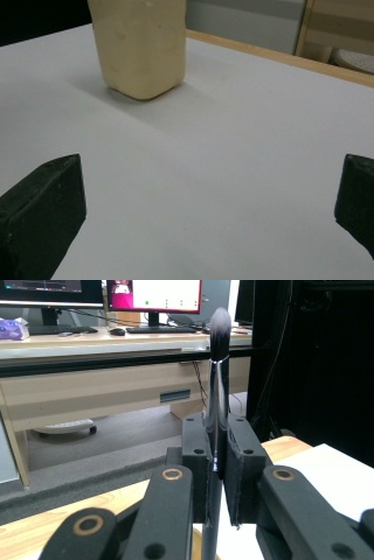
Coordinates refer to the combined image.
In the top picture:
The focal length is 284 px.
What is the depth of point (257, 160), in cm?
24.1
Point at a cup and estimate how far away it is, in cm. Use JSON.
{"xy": [138, 43], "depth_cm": 27.8}
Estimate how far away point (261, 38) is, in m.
1.50
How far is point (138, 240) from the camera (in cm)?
18.1
